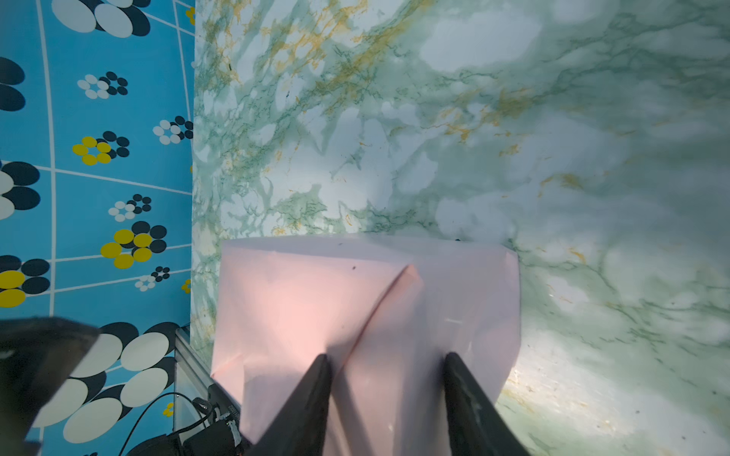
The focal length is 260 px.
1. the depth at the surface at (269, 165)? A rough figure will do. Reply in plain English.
Close to 345 millimetres.
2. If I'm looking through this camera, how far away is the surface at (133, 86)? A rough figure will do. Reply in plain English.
Approximately 487 millimetres.
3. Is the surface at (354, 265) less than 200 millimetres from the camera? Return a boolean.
True
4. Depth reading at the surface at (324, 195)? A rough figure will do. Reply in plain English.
The depth is 281 millimetres.
